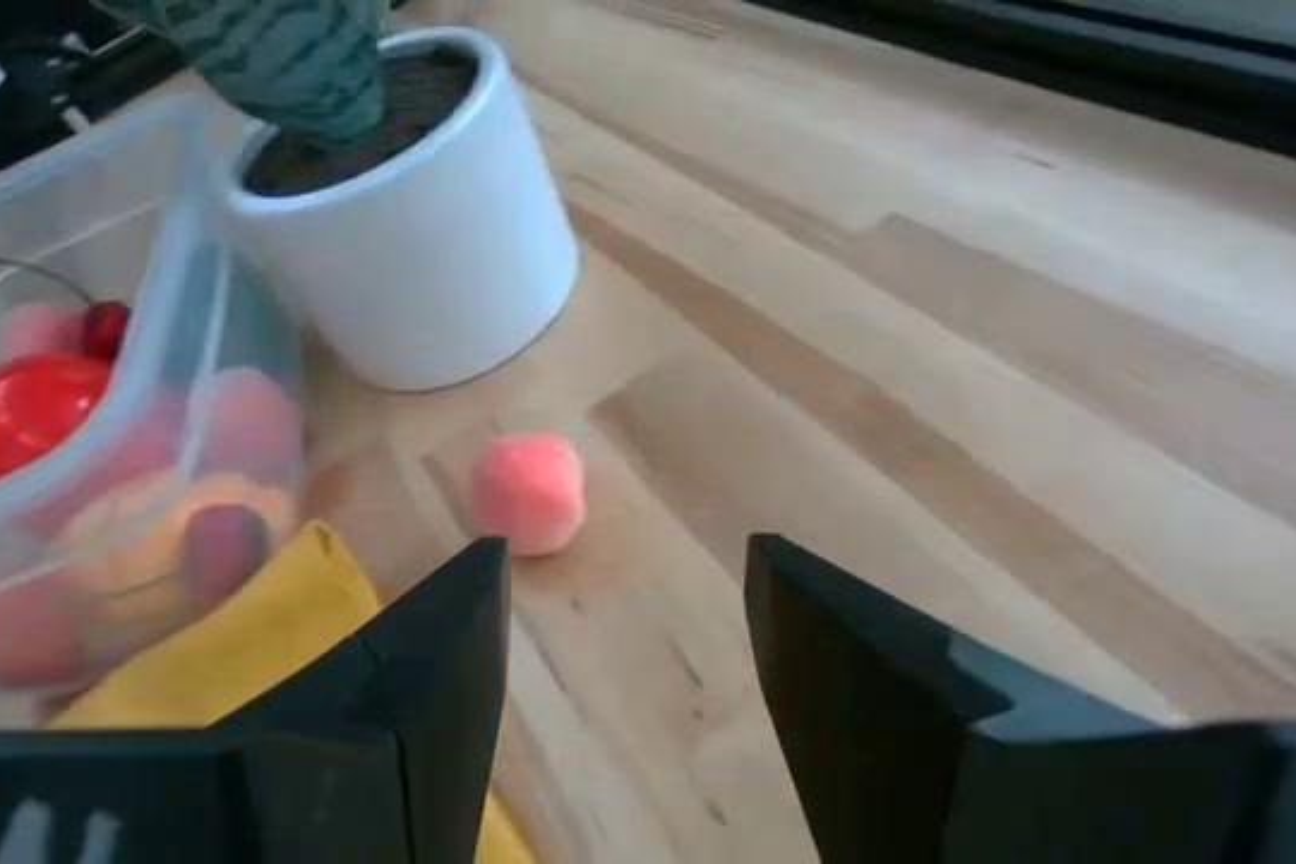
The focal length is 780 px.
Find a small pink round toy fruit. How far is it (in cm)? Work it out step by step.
Pixel: (526, 478)
Edges: (528, 435), (528, 555)
Span in pixels = 555 - 435 = 120 px
Real span ~ 3.0 cm
Depth = focal length * real span / span in pixels = 780 * 3.0 / 120 = 19.5 cm
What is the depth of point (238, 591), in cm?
19.3
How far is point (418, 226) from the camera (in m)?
0.210
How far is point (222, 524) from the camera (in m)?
0.186
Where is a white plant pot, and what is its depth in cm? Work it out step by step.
Pixel: (423, 253)
Edges: (301, 296), (535, 141)
Span in pixels = sqrt((535 - 301)**2 + (296 - 141)**2) = 281 px
Real span ~ 8.3 cm
Depth = focal length * real span / span in pixels = 780 * 8.3 / 281 = 23.0 cm
